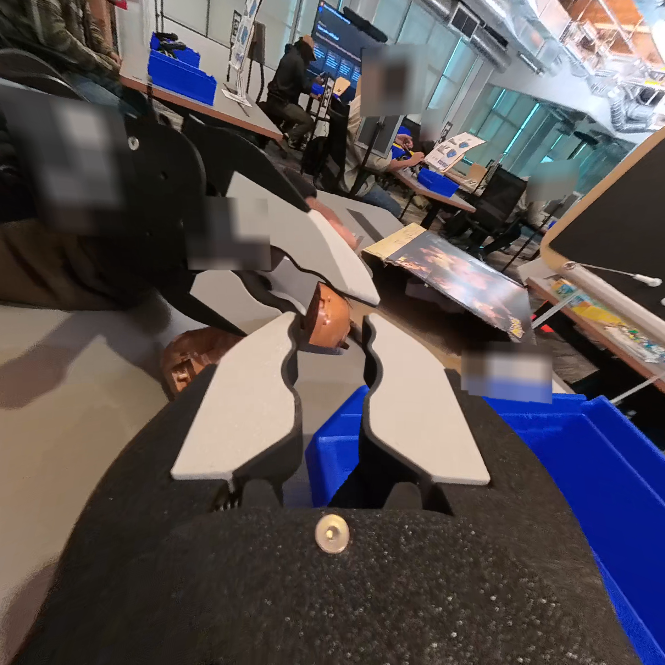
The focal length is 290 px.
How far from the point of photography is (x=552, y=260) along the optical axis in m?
0.45

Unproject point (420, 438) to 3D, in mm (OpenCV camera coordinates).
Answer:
(22, 26, 71)

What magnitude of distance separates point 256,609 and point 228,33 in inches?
282.58

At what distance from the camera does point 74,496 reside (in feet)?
0.55

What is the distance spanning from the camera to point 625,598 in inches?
9.67

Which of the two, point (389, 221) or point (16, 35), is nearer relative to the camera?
point (389, 221)

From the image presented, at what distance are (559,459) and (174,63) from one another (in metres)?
1.99

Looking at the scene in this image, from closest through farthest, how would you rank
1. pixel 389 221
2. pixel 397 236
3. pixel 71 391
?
pixel 71 391 < pixel 397 236 < pixel 389 221

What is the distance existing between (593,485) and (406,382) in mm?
324

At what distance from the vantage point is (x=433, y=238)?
56.9cm

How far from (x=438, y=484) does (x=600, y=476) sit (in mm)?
330

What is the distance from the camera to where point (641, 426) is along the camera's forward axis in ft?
4.37

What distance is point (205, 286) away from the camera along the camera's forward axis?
156 mm

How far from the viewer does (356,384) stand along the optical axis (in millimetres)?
315

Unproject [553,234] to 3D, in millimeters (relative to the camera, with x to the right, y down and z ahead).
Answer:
(353, -157, 458)

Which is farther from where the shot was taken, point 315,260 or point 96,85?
point 96,85

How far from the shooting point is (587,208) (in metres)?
0.43

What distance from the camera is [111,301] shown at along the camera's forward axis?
0.26 metres

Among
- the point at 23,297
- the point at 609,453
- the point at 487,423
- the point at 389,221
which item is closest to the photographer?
the point at 487,423

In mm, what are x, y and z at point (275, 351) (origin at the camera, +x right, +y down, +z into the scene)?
(-20, 7, 100)

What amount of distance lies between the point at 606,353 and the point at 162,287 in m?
1.88

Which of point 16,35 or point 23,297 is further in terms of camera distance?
point 16,35

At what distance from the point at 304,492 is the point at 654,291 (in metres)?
0.49
